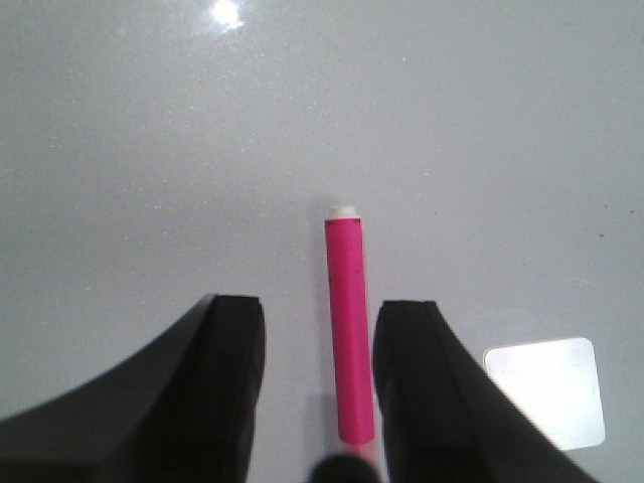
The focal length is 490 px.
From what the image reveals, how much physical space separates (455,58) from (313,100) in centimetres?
6.7

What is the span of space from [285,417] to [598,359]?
5.46 inches

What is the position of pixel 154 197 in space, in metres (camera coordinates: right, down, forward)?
(-0.075, -0.010, 0.221)

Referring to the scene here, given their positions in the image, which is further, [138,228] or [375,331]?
[138,228]

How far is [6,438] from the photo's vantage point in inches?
2.47

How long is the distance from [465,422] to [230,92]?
0.602ft

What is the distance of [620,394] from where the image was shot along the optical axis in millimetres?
217

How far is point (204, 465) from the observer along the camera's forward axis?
75 mm

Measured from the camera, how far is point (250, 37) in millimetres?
225

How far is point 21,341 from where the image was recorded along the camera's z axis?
0.218m

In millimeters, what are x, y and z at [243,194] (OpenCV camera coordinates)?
(-36, -11, 221)

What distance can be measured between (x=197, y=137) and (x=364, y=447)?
15.5 cm

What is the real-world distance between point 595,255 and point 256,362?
0.180 metres

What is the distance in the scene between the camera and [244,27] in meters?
0.226

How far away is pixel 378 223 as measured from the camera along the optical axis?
0.220 meters

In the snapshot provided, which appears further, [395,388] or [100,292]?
[100,292]

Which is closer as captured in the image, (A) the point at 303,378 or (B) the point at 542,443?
(B) the point at 542,443

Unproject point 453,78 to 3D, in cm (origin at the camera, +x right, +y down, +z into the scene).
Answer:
(5.9, -6.3, 22.3)

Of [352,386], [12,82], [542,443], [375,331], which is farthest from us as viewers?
[12,82]

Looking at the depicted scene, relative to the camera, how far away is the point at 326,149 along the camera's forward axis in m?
0.222

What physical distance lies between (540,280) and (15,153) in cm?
24.0

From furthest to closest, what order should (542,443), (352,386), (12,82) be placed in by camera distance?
1. (12,82)
2. (352,386)
3. (542,443)

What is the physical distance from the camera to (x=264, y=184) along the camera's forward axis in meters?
0.222
